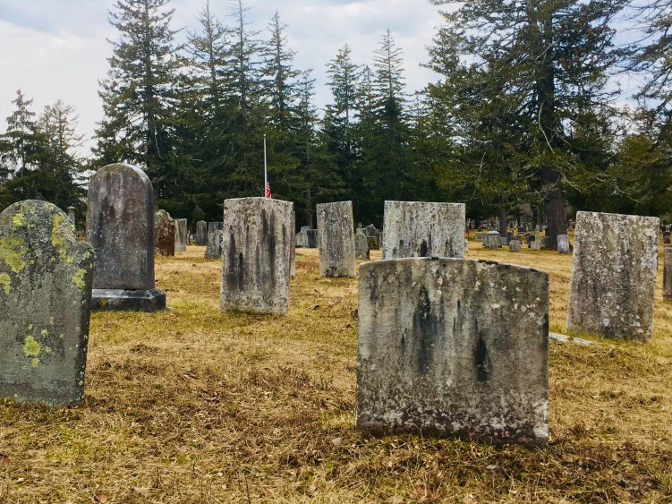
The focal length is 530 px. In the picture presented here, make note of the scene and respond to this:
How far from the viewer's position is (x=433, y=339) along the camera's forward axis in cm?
342

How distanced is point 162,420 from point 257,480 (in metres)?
1.10

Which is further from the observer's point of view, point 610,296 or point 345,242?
point 345,242

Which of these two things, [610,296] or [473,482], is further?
[610,296]

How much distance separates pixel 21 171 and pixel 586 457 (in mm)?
43216

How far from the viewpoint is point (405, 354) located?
344cm

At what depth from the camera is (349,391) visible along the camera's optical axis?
15.0 ft

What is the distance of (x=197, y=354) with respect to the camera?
567 cm

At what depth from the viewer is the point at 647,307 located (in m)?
7.11

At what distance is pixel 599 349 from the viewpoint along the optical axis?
21.0ft

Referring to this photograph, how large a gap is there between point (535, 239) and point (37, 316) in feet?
107

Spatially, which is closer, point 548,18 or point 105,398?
point 105,398

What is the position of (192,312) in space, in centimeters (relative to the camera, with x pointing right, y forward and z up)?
(-224, 822, -95)

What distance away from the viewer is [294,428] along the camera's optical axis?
363 centimetres

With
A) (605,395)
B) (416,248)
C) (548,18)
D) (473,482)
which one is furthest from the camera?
(548,18)

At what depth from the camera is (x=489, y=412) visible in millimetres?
3392

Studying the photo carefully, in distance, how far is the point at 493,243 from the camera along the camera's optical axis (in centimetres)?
3092

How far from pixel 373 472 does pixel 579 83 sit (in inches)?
1164

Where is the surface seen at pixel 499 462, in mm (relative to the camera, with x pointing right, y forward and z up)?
(956, 3196, -1233)

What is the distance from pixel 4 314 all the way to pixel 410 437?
3.06 m

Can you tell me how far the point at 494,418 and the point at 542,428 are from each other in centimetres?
29

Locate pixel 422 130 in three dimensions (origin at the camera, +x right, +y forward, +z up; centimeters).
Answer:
(699, 4383, 988)

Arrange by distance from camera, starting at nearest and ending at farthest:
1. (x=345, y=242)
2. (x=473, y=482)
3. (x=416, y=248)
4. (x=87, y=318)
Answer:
(x=473, y=482), (x=87, y=318), (x=416, y=248), (x=345, y=242)
